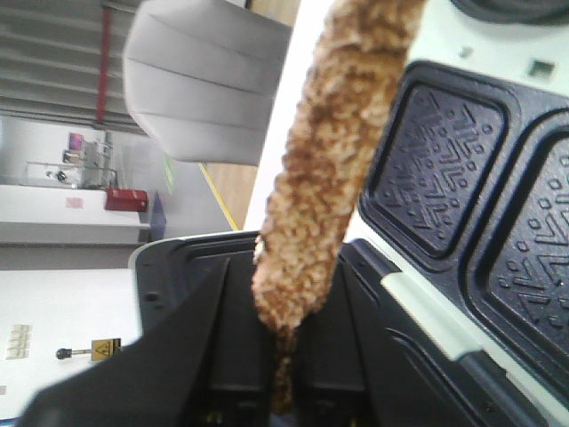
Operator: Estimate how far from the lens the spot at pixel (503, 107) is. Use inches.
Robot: About 10.2 inches
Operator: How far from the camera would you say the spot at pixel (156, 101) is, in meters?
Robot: About 1.317 meters
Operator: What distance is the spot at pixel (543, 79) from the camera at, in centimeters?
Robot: About 24.0 centimeters
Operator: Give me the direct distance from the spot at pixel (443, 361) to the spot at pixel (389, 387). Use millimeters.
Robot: About 205 millimeters
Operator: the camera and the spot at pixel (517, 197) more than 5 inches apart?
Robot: Yes
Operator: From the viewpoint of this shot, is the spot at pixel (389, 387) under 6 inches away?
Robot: Yes
